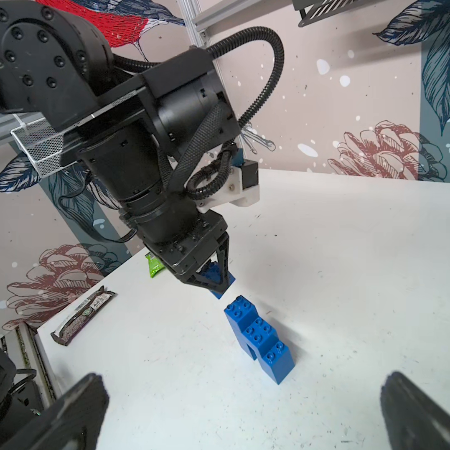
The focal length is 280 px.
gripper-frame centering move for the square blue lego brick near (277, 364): 4 cm right and 20 cm down.
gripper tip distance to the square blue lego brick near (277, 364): 27 cm.
